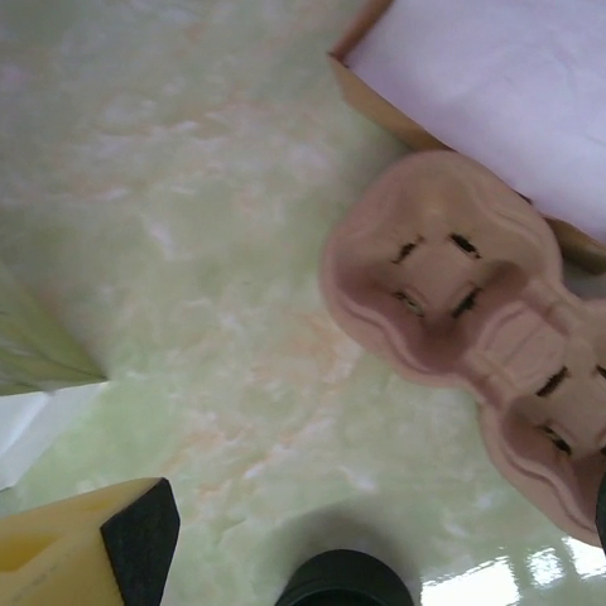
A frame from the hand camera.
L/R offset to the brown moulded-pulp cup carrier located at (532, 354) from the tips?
Right: 7.2 cm
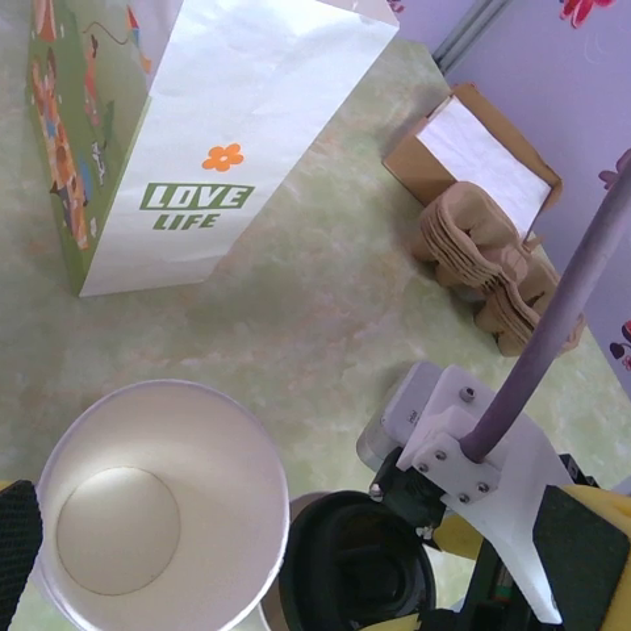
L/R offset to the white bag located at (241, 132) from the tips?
Left: 2.7 cm
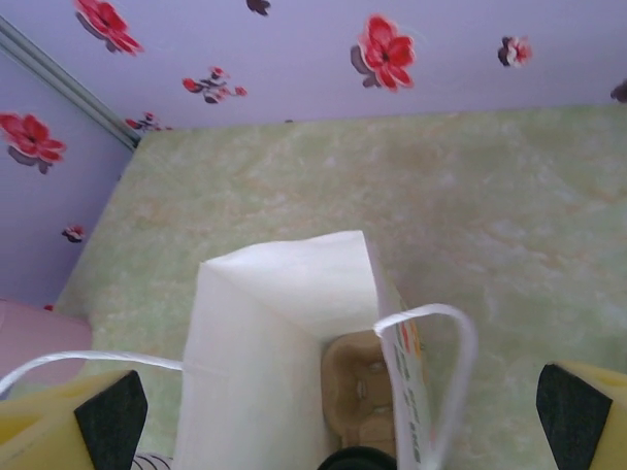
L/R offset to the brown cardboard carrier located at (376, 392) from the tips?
Right: 4.6 cm
